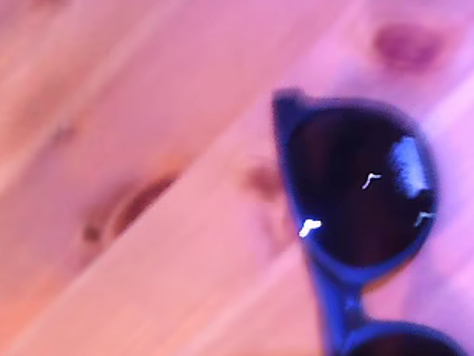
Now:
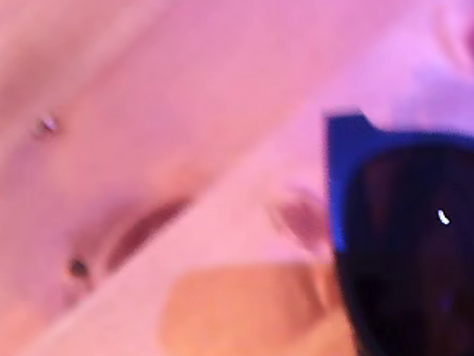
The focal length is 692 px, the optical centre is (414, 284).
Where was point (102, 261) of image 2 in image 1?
[110, 227]
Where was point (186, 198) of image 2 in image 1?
[174, 173]
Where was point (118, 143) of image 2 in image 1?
[121, 137]
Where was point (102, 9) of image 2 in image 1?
[104, 41]
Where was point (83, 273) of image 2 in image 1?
[95, 238]
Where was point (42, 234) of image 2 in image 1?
[62, 211]
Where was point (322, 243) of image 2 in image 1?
[278, 194]
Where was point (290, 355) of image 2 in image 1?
[260, 282]
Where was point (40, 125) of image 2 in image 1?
[58, 130]
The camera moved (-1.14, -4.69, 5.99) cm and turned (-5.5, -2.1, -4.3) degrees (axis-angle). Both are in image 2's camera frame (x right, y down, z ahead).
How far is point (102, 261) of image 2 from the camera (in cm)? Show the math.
Same point in image 1: (110, 227)
Lens distortion: small
With the camera's turn undone = (110, 227) rotated by (5.5, 2.1, 4.3) degrees = (143, 139)
Disparity in y = 139 − 261 = -122 px
Pixels from centre = 139 − 284 = -145 px
Depth = (focal length × move down − pixels from centre × move ahead) ÷ disparity = (692 × (-4.69) − (-145) × 5.99) ÷ (-122) = (-3245.48 − (-868.55)) ÷ (-122) = -2376.93 ÷ (-122) = 19.5 cm
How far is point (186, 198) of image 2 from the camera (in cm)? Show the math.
Same point in image 1: (174, 173)
Lens distortion: small
With the camera's turn undone = (174, 173) rotated by (5.5, 2.1, 4.3) degrees = (209, 88)
Disparity in y = 88 − 198 = -110 px
Pixels from centre = 88 − 284 = -196 px
Depth = (focal length × move down − pixels from centre × move ahead) ÷ disparity = (692 × (-4.69) − (-196) × 5.99) ÷ (-110) = (-3245.48 − (-1174.04)) ÷ (-110) = -2071.44 ÷ (-110) = 18.8 cm
